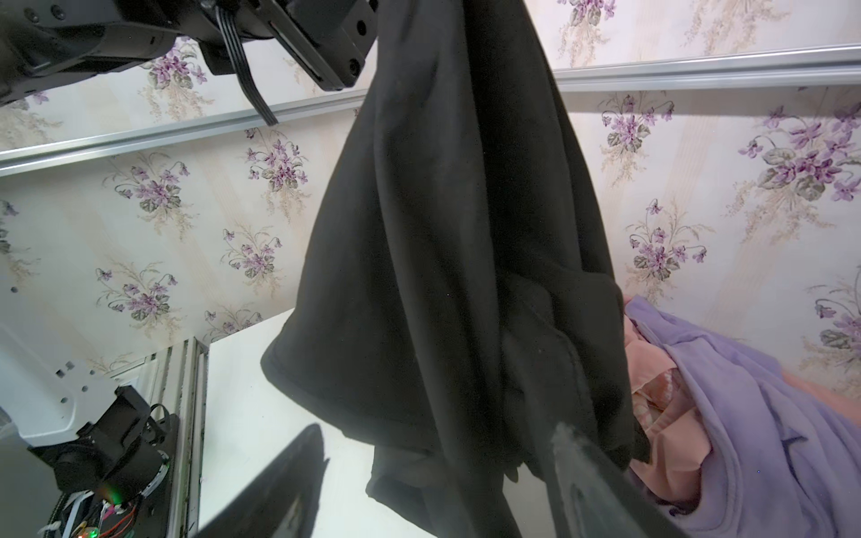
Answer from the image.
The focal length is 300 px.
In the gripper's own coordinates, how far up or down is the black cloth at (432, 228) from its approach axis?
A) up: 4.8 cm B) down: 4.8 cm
A) up: 4.8 cm
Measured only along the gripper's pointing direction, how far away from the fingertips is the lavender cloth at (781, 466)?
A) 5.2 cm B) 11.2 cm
B) 11.2 cm
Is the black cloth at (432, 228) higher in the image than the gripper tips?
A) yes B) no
A) yes
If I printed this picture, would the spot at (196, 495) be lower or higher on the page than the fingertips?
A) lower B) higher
A) lower
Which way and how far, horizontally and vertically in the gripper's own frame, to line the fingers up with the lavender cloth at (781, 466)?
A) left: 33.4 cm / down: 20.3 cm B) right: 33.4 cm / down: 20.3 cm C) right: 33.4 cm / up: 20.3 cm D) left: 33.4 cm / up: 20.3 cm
B) right: 33.4 cm / down: 20.3 cm
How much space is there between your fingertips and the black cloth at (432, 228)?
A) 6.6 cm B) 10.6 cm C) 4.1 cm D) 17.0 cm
A) 6.6 cm
